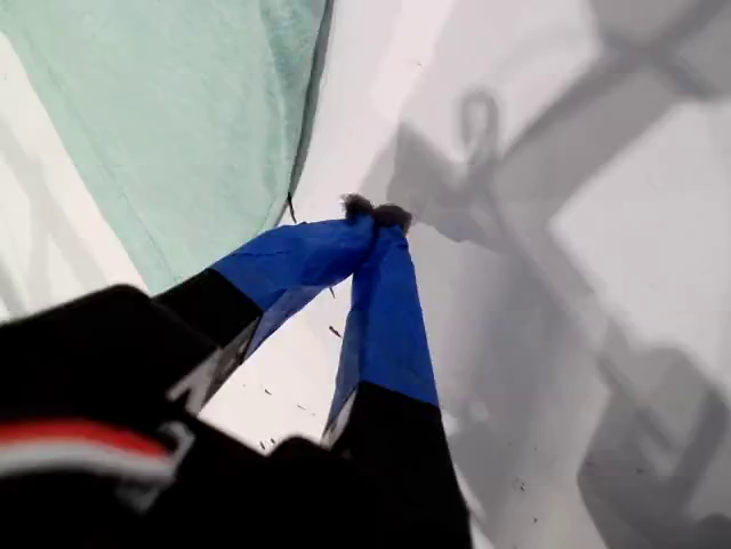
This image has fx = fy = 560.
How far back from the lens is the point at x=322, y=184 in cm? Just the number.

22.0

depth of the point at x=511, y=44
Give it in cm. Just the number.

14.9

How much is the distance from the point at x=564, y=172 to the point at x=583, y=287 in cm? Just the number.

3.3

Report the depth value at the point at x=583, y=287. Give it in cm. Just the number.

15.9

